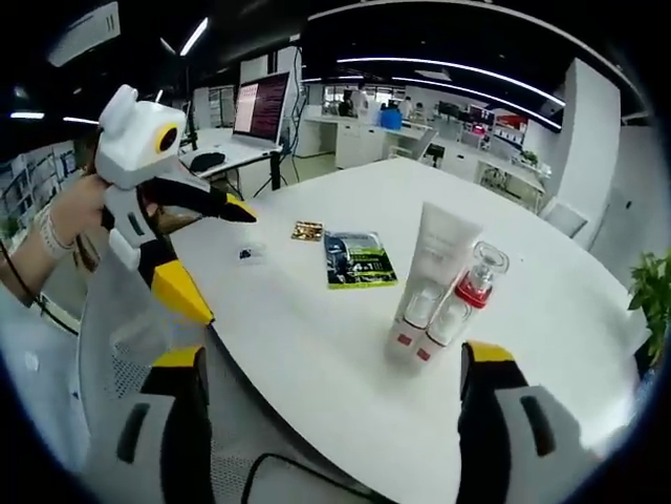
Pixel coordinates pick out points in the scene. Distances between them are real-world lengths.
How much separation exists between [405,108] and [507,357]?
19.140ft

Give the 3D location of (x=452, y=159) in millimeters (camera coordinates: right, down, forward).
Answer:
(1262, -976, 1950)

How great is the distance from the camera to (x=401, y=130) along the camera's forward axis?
250.0cm

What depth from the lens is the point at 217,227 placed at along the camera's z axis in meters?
0.482

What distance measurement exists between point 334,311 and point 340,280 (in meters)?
0.063

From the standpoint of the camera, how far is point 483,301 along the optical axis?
0.549 ft

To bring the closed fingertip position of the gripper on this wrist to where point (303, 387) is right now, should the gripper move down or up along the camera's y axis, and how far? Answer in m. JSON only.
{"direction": "down", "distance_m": 0.103}

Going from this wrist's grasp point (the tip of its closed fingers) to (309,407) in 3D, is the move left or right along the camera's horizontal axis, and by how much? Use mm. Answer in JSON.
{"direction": "left", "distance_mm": 37}

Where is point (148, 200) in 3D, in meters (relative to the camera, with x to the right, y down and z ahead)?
(-0.176, -0.048, 0.150)

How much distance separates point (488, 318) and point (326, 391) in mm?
285

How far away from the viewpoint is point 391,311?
0.315 meters

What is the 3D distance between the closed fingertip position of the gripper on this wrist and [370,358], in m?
0.153

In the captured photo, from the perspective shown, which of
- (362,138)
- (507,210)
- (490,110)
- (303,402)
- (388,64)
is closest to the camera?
(303,402)

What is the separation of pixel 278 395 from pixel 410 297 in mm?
189

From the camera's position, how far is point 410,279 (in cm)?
22.8

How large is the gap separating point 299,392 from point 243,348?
94mm

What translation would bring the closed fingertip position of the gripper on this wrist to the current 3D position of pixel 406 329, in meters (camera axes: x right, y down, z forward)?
(0.065, 0.026, 0.083)

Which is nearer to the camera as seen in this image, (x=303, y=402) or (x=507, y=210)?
(x=303, y=402)

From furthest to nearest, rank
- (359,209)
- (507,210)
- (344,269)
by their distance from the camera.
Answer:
(507,210)
(359,209)
(344,269)

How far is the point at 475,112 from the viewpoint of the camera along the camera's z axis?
10.923 feet

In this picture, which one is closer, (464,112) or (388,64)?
(464,112)

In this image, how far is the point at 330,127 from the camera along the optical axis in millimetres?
3524

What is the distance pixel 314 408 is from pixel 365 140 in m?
2.955

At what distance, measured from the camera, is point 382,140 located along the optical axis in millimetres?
2460

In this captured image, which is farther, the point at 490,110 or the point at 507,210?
the point at 490,110

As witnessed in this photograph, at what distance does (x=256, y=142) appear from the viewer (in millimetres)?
620

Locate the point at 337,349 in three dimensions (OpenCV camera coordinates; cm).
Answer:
(0.5, 12.6, 26.4)
